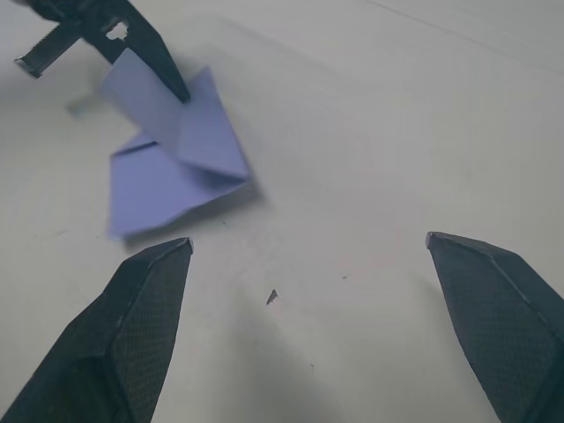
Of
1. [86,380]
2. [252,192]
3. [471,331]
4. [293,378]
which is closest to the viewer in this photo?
[86,380]

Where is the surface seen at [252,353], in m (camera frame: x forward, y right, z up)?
(0.137, -0.012, -0.058)

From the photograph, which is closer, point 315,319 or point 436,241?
point 436,241

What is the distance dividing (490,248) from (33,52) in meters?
0.28

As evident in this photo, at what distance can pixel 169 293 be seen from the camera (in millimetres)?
83

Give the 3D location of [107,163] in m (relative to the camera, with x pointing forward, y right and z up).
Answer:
(0.222, -0.113, 0.029)

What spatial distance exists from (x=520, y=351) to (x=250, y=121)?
201mm

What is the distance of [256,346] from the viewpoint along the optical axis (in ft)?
0.46

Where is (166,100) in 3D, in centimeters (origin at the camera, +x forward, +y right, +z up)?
(21.6, -7.3, 6.9)

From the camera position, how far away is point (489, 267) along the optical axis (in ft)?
0.24

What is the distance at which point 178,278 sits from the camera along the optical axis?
9.1 centimetres

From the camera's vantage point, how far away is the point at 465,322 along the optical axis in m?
0.08

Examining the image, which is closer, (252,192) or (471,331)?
(471,331)

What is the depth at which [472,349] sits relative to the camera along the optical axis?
0.08 m

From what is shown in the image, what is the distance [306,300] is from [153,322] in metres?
0.09

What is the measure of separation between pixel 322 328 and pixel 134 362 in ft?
0.30

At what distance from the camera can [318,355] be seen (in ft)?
0.44

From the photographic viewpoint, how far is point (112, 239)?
7.14 inches

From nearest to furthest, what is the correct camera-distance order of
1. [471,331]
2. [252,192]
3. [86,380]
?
[86,380]
[471,331]
[252,192]

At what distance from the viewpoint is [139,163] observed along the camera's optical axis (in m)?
0.21

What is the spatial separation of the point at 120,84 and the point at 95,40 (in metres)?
0.06

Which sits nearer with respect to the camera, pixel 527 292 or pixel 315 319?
pixel 527 292

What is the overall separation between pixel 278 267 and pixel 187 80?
0.591 ft
